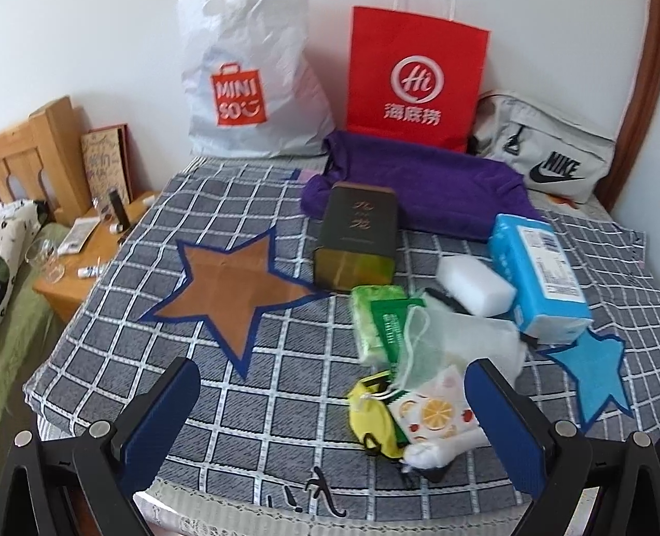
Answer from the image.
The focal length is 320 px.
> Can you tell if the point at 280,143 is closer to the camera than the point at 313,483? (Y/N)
N
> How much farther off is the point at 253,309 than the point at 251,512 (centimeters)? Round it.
13
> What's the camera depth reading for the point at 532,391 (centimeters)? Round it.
25
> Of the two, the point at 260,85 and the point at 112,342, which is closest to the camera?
point at 112,342
